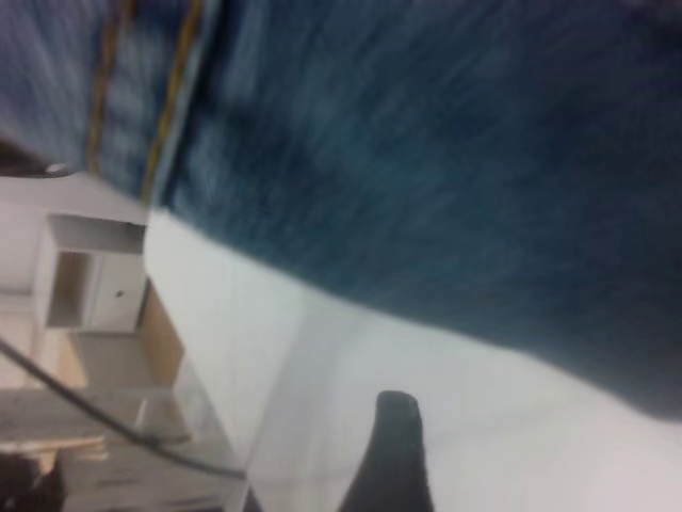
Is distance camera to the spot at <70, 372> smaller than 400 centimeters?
Yes
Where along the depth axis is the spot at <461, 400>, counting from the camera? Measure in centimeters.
25.5 centimeters
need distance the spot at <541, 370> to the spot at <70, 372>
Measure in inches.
123.2 inches
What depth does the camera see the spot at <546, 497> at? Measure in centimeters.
22.0 centimeters
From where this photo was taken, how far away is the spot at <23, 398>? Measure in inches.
53.6 inches
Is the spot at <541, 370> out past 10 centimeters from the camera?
Yes
